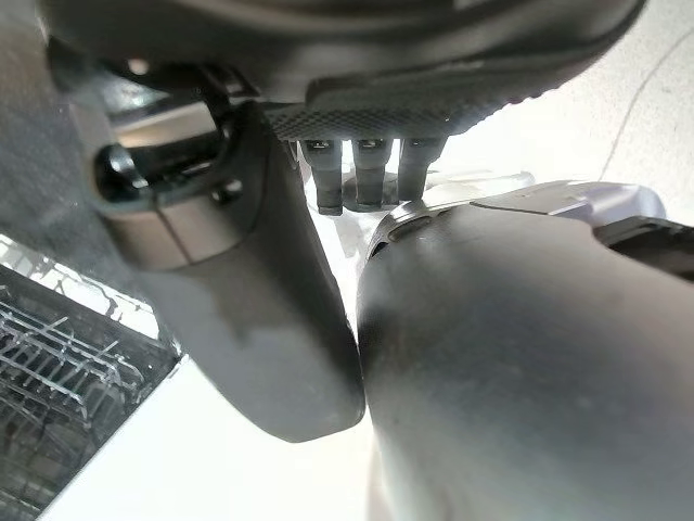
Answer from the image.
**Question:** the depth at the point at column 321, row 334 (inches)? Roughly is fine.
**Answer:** 3 in

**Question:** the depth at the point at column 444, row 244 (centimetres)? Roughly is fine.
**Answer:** 9 cm

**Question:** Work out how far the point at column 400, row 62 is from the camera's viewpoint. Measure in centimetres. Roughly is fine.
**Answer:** 5 cm

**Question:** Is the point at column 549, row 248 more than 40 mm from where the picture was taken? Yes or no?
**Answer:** Yes

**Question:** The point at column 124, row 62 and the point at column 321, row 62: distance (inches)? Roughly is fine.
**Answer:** 1 in

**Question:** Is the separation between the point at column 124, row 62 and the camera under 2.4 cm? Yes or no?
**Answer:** No

